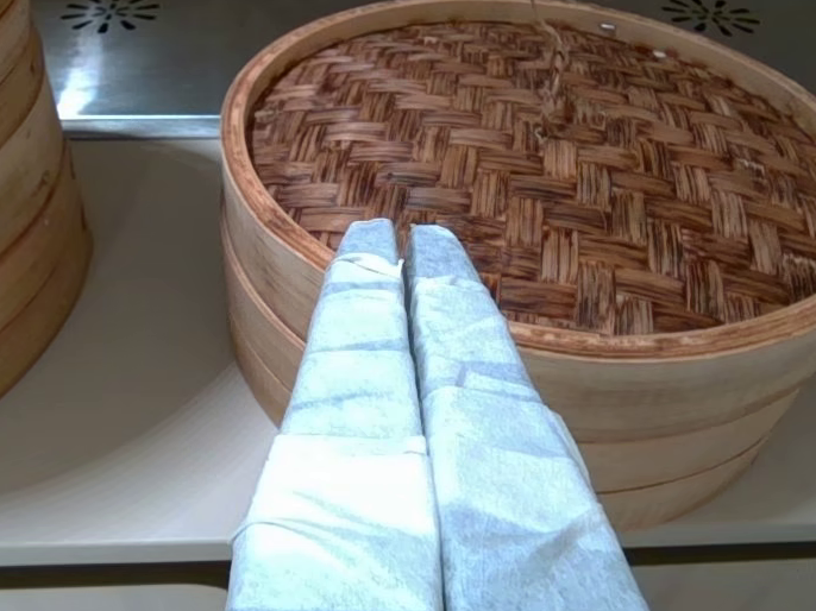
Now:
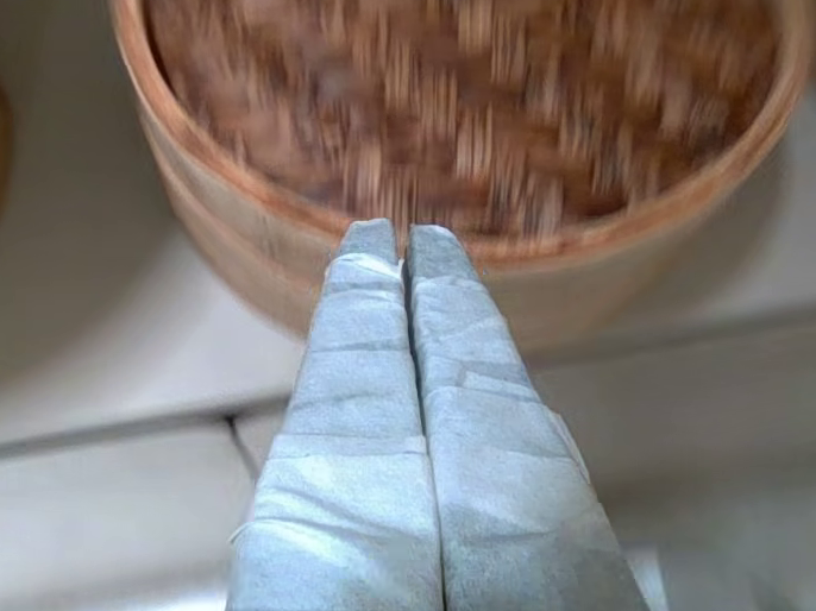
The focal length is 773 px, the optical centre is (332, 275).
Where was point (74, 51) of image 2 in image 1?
[164, 207]
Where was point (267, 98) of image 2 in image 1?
[354, 206]
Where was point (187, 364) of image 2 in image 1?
[219, 499]
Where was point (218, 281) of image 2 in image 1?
[264, 414]
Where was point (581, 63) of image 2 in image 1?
[665, 206]
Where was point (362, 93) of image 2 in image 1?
[448, 207]
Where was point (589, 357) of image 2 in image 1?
[672, 566]
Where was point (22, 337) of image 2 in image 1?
[48, 448]
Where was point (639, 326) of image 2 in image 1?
[731, 523]
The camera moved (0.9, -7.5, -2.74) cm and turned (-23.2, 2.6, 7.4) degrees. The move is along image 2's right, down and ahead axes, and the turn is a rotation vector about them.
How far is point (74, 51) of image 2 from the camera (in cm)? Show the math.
Same point in image 1: (164, 207)
Lens distortion: small
Corrected for the turn = (164, 207) rotated by (23.2, -2.6, -7.4) degrees = (72, -112)
Disparity in y = -112 - 51 = -163 px
Pixels from centre = -112 - 275 = -387 px
Depth = (focal length * move down - pixels from centre * move ahead) / disparity = (773 * (-7.5) - (-387) * (-2.74)) / (-163) = (-5797.5 - 1060.38) / (-163) = -6857.88 / (-163) = 42.1 cm
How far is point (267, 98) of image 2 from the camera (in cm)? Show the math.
Same point in image 1: (354, 206)
Lens distortion: small
Corrected for the turn = (354, 206) rotated by (23.2, -2.6, -7.4) degrees = (287, -141)
Disparity in y = -141 - 98 = -239 px
Pixels from centre = -141 - 275 = -416 px
Depth = (focal length * move down - pixels from centre * move ahead) / disparity = (773 * (-7.5) - (-416) * (-2.74)) / (-239) = (-5797.5 - 1139.84) / (-239) = -6937.34 / (-239) = 29.0 cm
